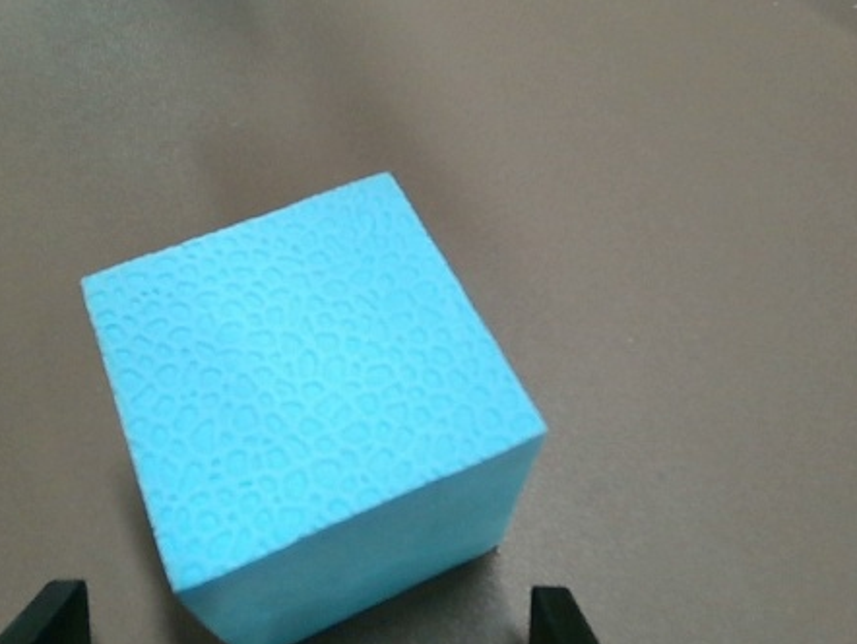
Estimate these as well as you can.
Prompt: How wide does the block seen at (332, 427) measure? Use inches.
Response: Approx. 2.3 inches.

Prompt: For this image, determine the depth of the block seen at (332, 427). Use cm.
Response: Approx. 11.4 centimetres.

